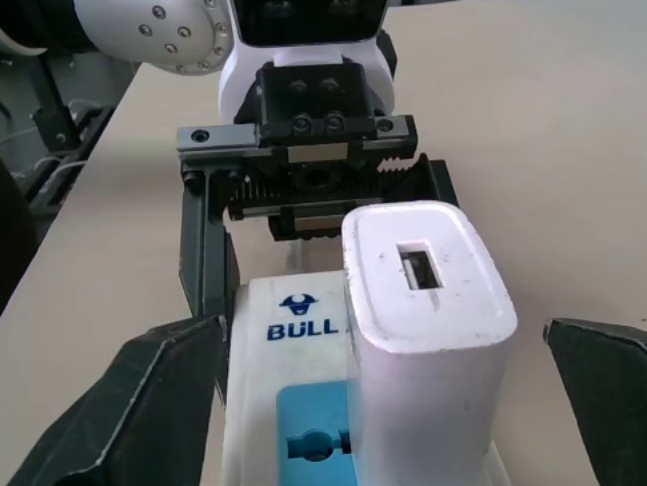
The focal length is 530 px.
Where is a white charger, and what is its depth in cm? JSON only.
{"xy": [423, 361], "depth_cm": 8.1}
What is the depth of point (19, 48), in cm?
26.3
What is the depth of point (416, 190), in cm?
18.9
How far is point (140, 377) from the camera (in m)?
0.07
